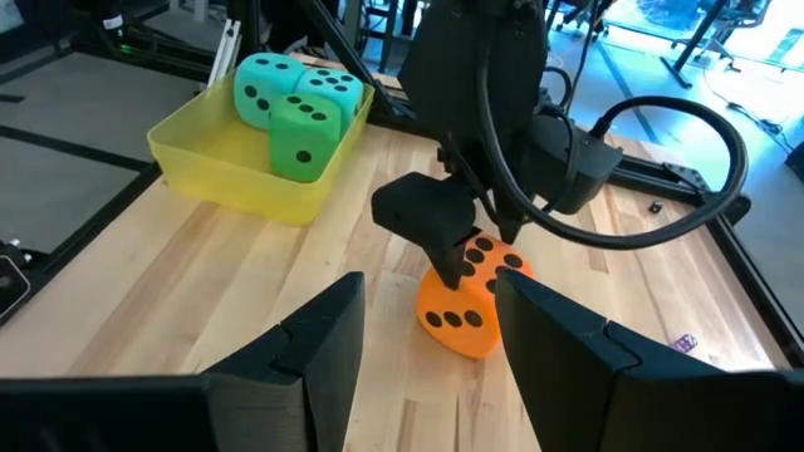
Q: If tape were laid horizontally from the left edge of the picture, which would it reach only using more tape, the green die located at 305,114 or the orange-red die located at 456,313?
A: the orange-red die
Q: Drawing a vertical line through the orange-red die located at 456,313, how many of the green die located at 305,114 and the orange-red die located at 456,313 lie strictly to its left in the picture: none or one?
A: one
